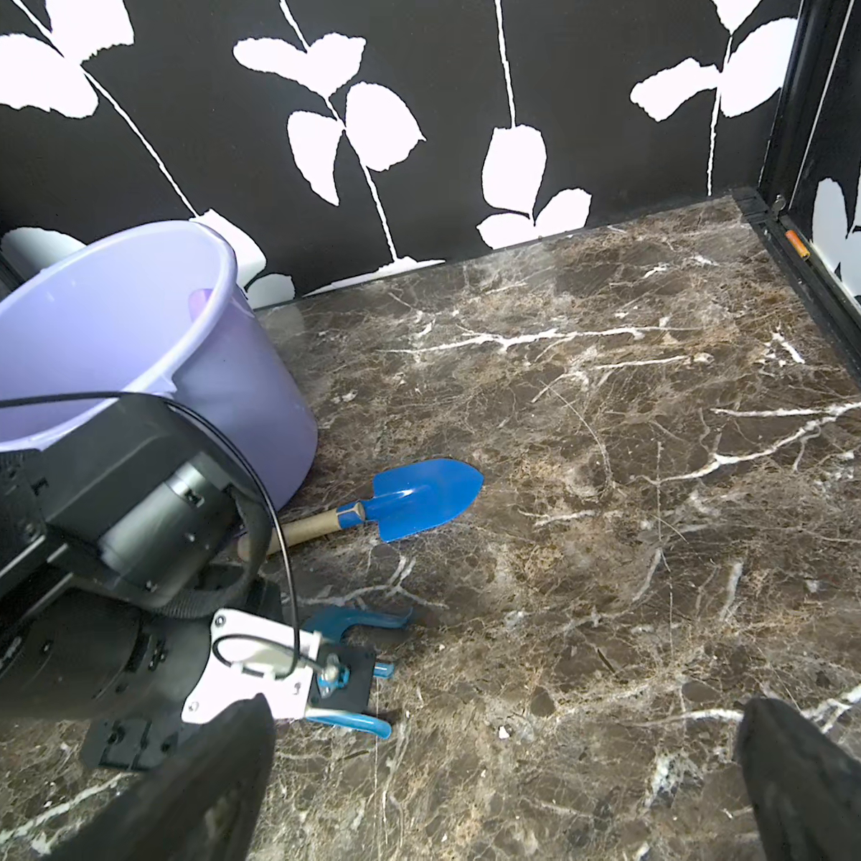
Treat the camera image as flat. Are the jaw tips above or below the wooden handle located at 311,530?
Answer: below
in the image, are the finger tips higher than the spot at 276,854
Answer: yes
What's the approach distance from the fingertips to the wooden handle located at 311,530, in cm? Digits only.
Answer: 27
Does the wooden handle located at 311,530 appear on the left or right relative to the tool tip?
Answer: left
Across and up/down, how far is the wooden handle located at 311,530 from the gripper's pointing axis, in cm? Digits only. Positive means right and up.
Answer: -16, -15
